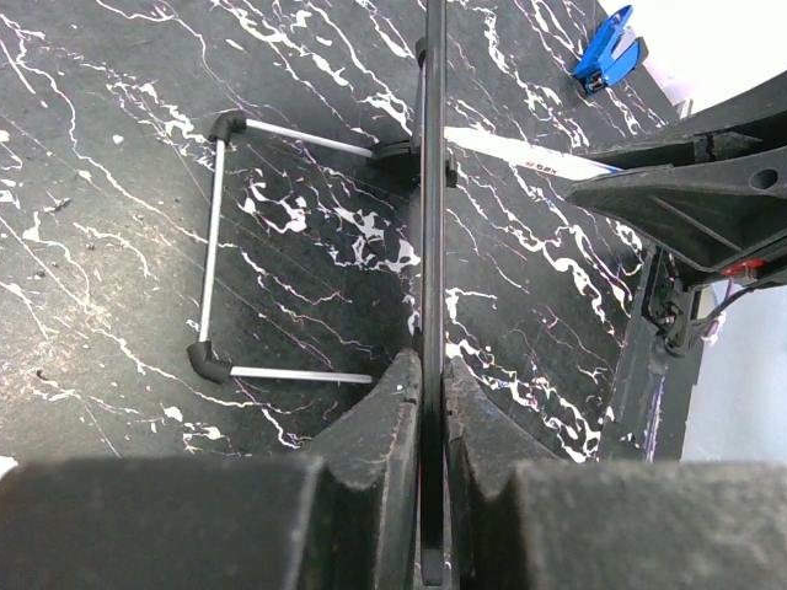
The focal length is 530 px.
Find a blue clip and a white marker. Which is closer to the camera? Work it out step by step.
Blue clip: pixel (610, 60), depth ≈ 58.6 cm
White marker: pixel (523, 154), depth ≈ 23.3 cm
Compare the depths: 23.3 < 58.6
Answer: white marker
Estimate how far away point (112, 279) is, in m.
0.260
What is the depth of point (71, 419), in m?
0.238
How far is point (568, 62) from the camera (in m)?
0.576
